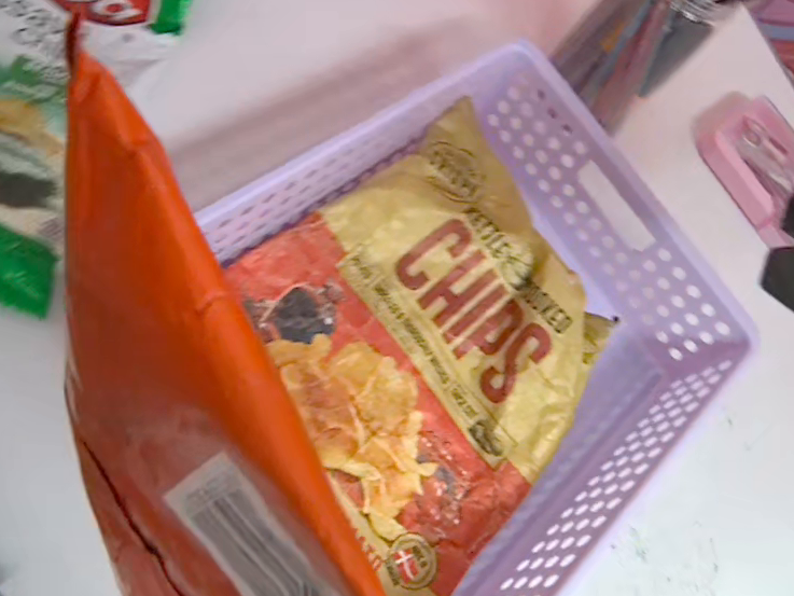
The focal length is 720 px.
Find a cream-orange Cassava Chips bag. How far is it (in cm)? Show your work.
Location: (412, 301)
Edges: (332, 203), (522, 500)
Size in pixels = sqrt((522 - 332)^2 + (500 - 203)^2) = 353 px
Real size: about 20.4 cm
Depth = focal length * real size / size in pixels = 720 * 20.4 / 353 = 41.6 cm
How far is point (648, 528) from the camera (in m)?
0.489
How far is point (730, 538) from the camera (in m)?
0.510
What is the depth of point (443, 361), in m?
0.448
